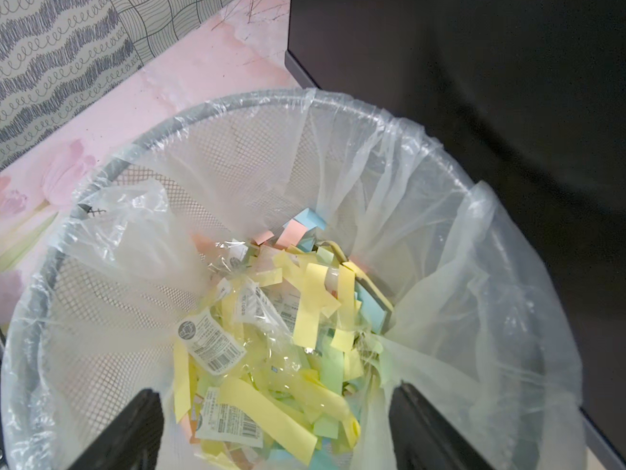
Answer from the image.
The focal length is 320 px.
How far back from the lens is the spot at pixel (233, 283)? The camera is 280 millimeters from the spot at pixel (233, 283).
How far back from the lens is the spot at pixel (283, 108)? The camera is 185 millimeters from the spot at pixel (283, 108).
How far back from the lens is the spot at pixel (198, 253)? The camera is 264 millimeters from the spot at pixel (198, 253).
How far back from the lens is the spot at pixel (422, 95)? The camera is 186 millimeters from the spot at pixel (422, 95).
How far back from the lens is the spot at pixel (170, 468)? The camera is 186 millimeters from the spot at pixel (170, 468).
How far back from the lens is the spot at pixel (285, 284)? The camera is 294 millimeters from the spot at pixel (285, 284).
